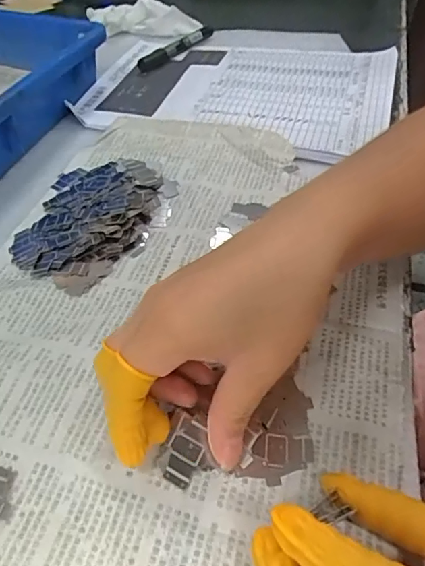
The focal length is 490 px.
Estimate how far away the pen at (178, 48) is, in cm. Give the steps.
Edge pixels: (138, 69), (211, 27)
Actual size parallel to the image plane ≈ 10.0 cm
Size in pixels = √((211 - 138)² + (69 - 27)²) = 84 px
Distance from the camera = focal length × actual size / size in pixels = 490 × 10.0 / 84 = 58.3 cm
